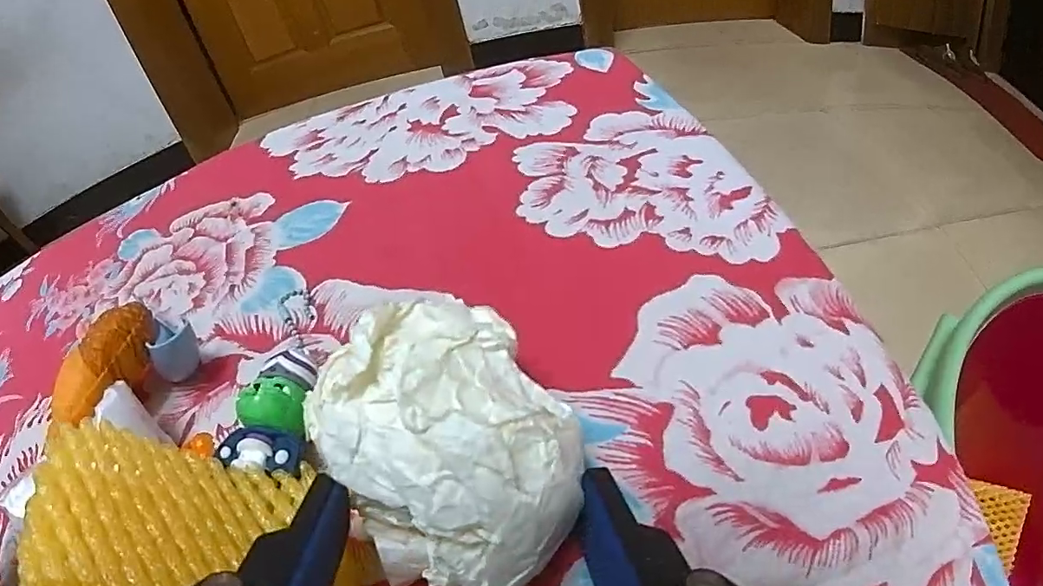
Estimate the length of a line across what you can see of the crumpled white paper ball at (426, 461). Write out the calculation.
Real size ≈ 4.5 cm
Opposite edges: (354, 505), (544, 390)
Apparent size = √((544 - 354)² + (505 - 390)²) = 222 px
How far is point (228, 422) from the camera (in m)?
0.170
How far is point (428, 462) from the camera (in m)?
0.096
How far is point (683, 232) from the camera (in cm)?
17.5
